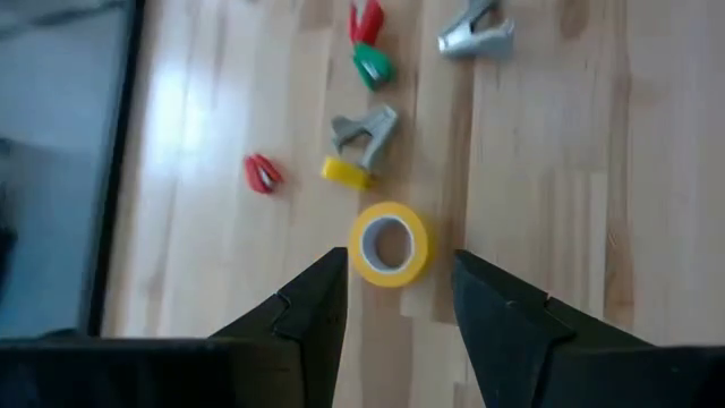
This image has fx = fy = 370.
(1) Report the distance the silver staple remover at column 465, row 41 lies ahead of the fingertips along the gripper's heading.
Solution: 19.7 centimetres
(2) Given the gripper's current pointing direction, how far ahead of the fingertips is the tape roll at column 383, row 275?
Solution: 13.5 centimetres
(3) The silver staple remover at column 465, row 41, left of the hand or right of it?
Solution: Right
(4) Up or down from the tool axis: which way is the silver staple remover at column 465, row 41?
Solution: Up
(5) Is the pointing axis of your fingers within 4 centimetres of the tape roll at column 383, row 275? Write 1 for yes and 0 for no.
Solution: 0
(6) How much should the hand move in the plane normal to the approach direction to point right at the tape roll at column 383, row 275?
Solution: Right: 0.3 centimetres and down: 8.1 centimetres
